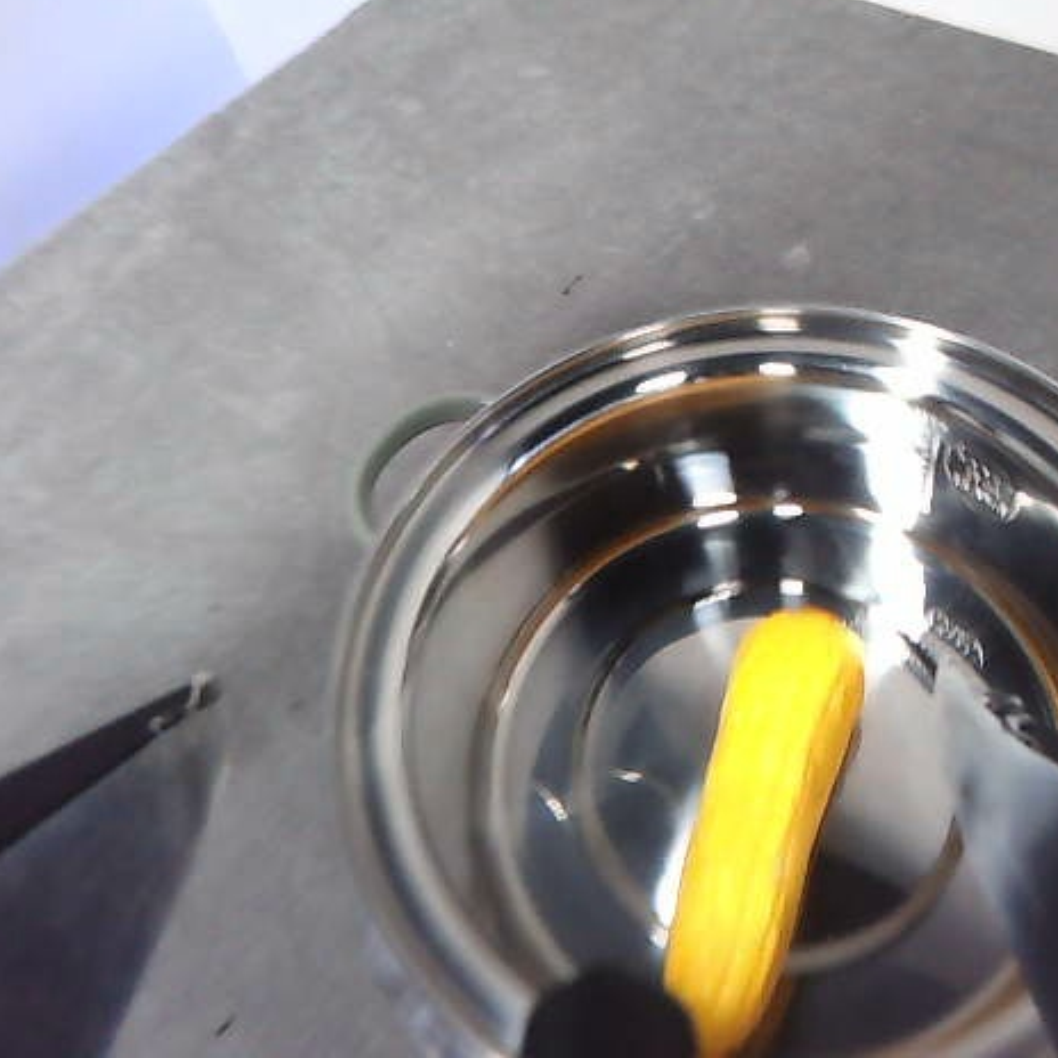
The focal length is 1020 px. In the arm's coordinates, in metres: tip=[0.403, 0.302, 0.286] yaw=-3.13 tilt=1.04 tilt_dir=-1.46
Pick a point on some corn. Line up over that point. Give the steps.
Corn: pixel (792, 694)
Going straight down, the gripper lands at: (688, 1008)
Error right in the picture: about 0.037 m
Error up in the picture: about 0.083 m
Picture right, in the arm's axes = (cos(yaw), sin(yaw)) = (cos(-3.13), sin(-3.13)) = (-1.000, -0.012)
Picture up, in the arm's axes = (-sin(yaw), cos(yaw)) = (0.012, -1.000)
Move = error right * picture right + error up * picture up = 0.037 * (-1.000, -0.012) + 0.083 * (0.012, -1.000) = (-0.036, -0.083) m
Goal = tip + move = (0.403, 0.302) + (-0.036, -0.083) = (0.367, 0.219) m
Distance to move = sqrt((-0.036)^2 + (-0.083)^2) = 0.090 m
Lined up before moving (within 0.02 m)? 0.090 >= 0.02, so no
